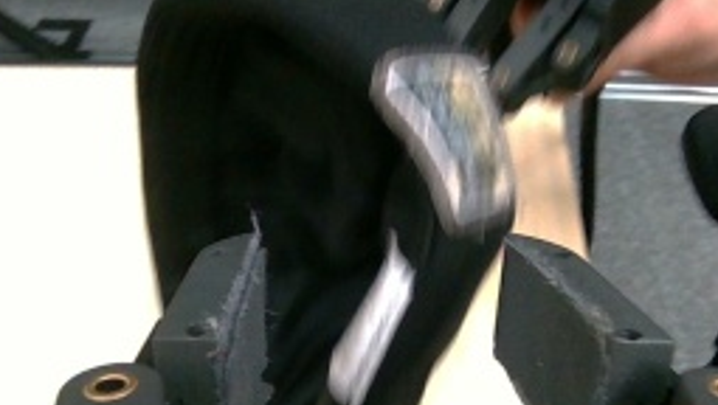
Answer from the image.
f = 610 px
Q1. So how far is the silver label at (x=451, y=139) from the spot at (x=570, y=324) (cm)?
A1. 5.7 cm

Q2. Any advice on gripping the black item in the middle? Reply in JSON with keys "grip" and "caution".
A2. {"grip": "close the jaws gently on a fold of the material", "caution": "it looks soft and may shift or sag, so move slowly and check the hold before lifting"}

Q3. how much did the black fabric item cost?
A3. I can't tell its price from the photo.

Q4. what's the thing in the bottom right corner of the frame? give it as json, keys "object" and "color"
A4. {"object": "gripper jaw", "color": "dark grey"}

